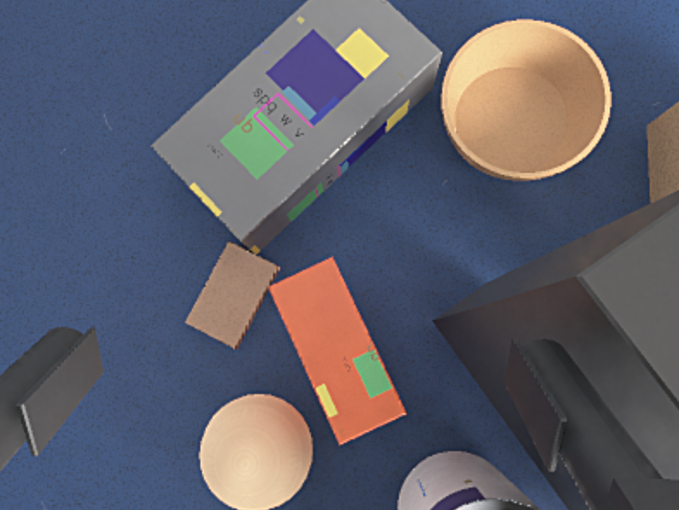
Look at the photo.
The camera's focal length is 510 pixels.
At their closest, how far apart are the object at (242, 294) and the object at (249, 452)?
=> 36 mm.
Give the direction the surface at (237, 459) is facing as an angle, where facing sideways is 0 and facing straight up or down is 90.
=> 82 degrees.
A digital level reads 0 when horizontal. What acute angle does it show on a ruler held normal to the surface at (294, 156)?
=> 90 degrees.
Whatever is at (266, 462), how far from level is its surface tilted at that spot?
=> 21 degrees.
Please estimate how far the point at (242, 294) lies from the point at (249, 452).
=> 109 mm.
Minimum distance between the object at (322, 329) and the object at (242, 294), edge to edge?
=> 24 mm.
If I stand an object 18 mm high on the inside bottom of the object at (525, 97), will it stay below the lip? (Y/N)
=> Y.
